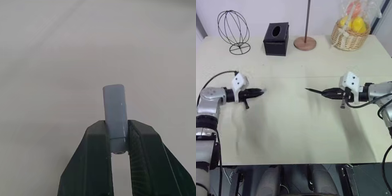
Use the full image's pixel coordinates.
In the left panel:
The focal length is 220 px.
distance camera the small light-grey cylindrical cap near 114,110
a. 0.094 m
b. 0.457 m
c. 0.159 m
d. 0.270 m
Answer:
a. 0.094 m
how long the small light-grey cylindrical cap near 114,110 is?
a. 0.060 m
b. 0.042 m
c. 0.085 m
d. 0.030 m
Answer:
d. 0.030 m
